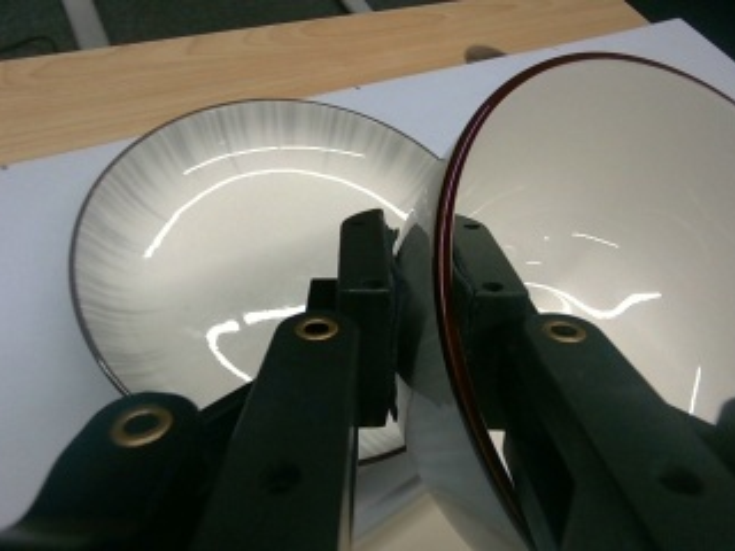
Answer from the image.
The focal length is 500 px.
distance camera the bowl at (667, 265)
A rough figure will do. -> 5 in
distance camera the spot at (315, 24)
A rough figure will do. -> 15 in
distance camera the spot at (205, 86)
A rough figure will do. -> 13 in
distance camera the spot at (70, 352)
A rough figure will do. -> 8 in
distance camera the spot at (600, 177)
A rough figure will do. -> 5 in
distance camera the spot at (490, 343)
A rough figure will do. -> 3 in
